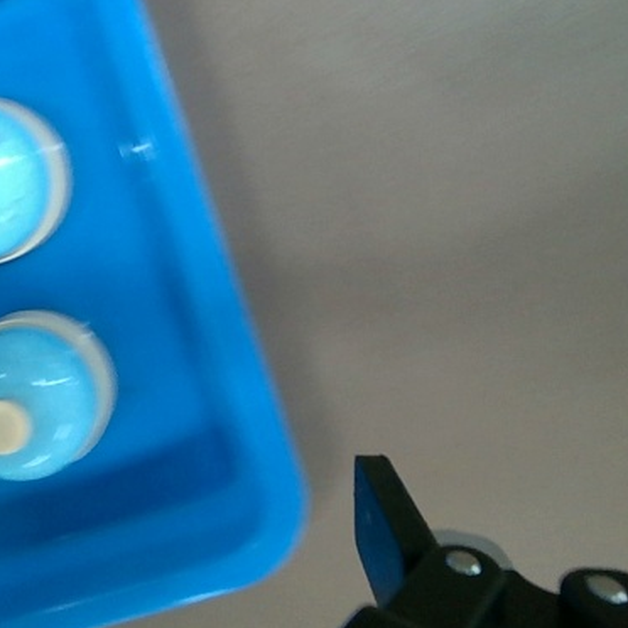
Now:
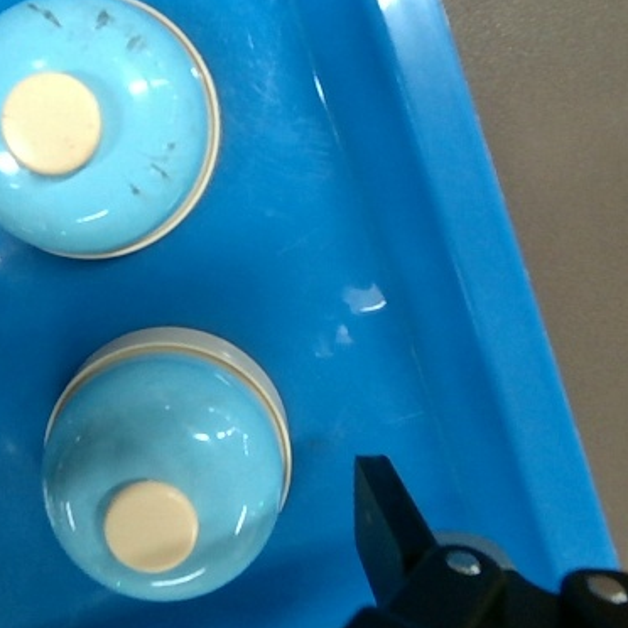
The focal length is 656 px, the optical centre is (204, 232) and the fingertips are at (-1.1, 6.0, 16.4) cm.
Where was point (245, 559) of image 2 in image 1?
[72, 453]
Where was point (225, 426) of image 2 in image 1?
[52, 369]
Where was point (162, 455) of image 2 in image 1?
[11, 385]
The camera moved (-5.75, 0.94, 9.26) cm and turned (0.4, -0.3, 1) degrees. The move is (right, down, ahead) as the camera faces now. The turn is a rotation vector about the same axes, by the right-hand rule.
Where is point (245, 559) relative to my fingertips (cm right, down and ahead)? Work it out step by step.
In image 1: (72, 453)
Lens distortion: small
Corrected for the turn = (72, 453) rotated by (-0.4, 0.3, -1) degrees = (79, 460)
Disparity in x = 79 - 245 = -166 px
Pixels from centre = 79 - 204 = -125 px
Depth = (focal length × move right - pixels from centre × move ahead) / disparity = (656 × (-5.75) - (-125) × 9.26) / (-166) = (-3772 - (-1157.5)) / (-166) = -2614.5 / (-166) = 15.8 cm
Right of the camera = (x - centre x) × depth / focal length = (245 - 204) × 15.8 / 656 = 1.0 cm
Down from the camera = (y - centre y) × depth / focal length = (559 - 232) × 15.8 / 656 = 7.9 cm
From the fingertips = (right, down, depth) - fingertips = (1.0, 7.9, 15.8) - (-1.1, 6.0, 16.4) = (2.1, 1.9, -0.6) cm
Is that point where the fingertips would close? no
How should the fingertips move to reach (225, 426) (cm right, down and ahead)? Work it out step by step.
In image 1: (52, 369)
Lens distortion: small
Corrected for the turn = (52, 369) rotated by (-0.4, 0.3, -1) degrees = (58, 376)
Disparity in x = 58 - 225 = -167 px
Pixels from centre = 58 - 204 = -146 px
Depth = (focal length × move right - pixels from centre × move ahead) / disparity = (656 × (-5.75) - (-146) × 9.26) / (-167) = (-3772 - (-1351.96)) / (-167) = -2420.04 / (-167) = 14.5 cm
Right of the camera = (x - centre x) × depth / focal length = (225 - 204) × 14.5 / 656 = 0.5 cm
Down from the camera = (y - centre y) × depth / focal length = (426 - 232) × 14.5 / 656 = 4.3 cm
From the fingertips = (right, down, depth) - fingertips = (0.5, 4.3, 14.5) - (-1.1, 6.0, 16.4) = (1.6, -1.7, -1.9) cm
Is that point where the fingertips would close? no
